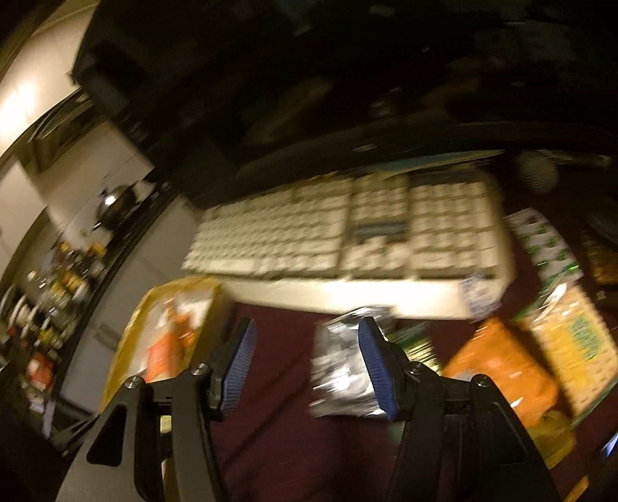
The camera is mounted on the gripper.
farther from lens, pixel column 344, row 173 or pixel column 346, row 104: Pixel column 344, row 173.
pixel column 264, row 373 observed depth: 205 mm.
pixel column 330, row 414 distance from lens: 138 mm.
